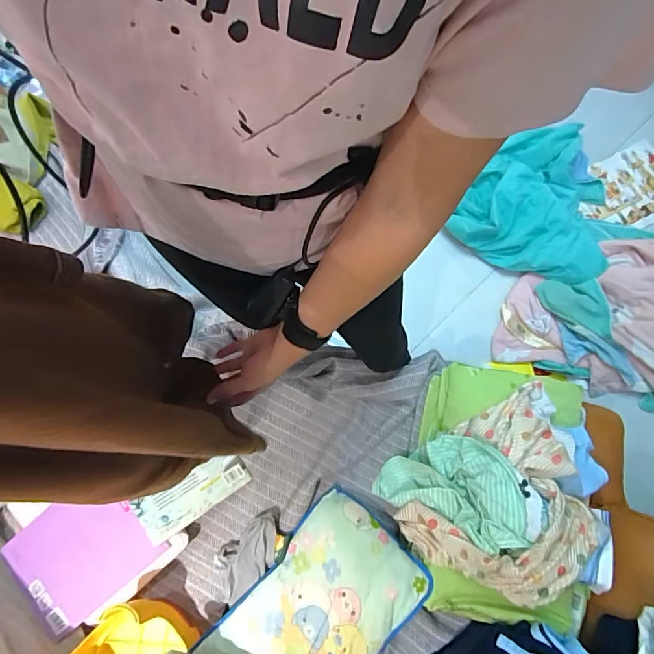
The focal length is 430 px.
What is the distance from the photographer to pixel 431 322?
4.557 ft

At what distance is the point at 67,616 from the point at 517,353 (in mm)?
1291

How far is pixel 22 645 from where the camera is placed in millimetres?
812

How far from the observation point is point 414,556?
0.826m

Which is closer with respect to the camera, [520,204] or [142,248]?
[142,248]

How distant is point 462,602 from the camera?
30.59 inches

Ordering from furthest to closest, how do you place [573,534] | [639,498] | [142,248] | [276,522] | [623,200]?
[623,200] > [639,498] > [142,248] > [276,522] > [573,534]

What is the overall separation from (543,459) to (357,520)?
1.178 feet

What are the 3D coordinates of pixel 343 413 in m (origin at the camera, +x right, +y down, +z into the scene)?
(0.037, 0.189, 0.936)

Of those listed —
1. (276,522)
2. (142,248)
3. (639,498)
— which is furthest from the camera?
(639,498)

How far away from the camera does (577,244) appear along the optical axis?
134.0 cm

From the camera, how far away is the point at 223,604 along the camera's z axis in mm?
842

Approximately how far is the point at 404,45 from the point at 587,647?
39.25 inches

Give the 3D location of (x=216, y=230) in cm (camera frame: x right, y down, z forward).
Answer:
(-9.8, -8.5, 39.0)

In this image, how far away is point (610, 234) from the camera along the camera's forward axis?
4.798ft

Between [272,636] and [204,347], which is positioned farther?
[204,347]

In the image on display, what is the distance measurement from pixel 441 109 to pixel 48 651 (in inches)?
43.41

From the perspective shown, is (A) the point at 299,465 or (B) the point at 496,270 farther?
(B) the point at 496,270

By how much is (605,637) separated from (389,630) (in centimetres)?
37.9

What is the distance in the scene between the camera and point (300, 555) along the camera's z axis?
80.7cm

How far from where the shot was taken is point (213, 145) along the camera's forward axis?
0.912 ft

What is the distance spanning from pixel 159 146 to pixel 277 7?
11.8 centimetres

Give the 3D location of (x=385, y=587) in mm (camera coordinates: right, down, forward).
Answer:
(106, 476, 779)
